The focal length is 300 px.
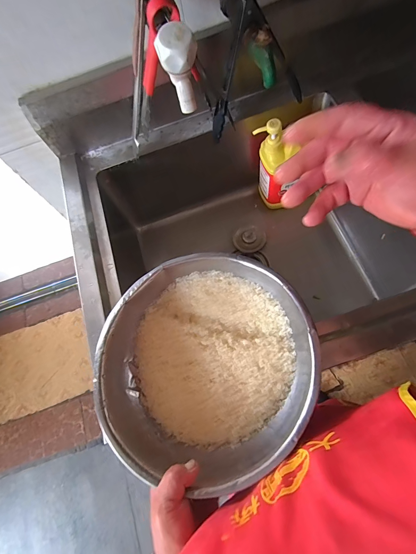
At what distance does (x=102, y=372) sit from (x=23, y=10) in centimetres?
57.8

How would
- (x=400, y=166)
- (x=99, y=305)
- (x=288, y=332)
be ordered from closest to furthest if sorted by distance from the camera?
1. (x=400, y=166)
2. (x=288, y=332)
3. (x=99, y=305)

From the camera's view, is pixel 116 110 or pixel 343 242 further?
pixel 343 242

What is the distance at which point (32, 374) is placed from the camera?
1.487 metres

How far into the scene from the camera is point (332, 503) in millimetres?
225

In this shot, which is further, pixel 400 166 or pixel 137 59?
pixel 137 59

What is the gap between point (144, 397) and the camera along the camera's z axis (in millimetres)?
451

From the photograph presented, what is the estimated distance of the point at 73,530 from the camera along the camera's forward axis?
1227 mm

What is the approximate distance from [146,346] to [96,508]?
125.8 centimetres

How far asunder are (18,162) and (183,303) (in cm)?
54.8

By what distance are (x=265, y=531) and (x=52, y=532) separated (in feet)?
4.847

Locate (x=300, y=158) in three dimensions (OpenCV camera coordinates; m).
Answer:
(0.074, -0.096, 0.243)

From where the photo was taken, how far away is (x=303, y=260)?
2.639ft

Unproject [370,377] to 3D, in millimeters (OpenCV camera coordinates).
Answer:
(700, 434, 1294)

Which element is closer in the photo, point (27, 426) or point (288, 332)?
point (288, 332)

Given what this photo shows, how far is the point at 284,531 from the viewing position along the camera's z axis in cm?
23.2

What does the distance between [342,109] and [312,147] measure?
3.2cm

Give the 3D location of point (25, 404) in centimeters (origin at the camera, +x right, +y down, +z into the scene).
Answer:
(-87.7, 61.1, 144.1)

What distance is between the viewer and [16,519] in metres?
1.280

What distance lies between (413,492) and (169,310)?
353 mm

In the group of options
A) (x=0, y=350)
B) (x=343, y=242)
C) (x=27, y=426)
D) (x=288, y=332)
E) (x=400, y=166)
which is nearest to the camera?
(x=400, y=166)

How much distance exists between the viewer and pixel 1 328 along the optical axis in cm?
159.2

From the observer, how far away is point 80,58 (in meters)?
0.548
